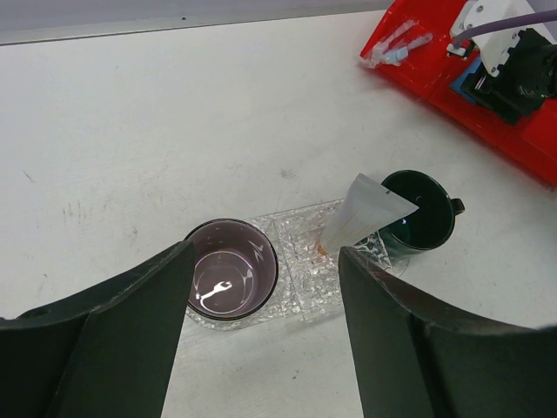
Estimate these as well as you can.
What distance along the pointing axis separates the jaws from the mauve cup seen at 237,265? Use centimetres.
10.9
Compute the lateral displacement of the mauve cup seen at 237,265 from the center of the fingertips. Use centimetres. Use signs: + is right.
-3.9
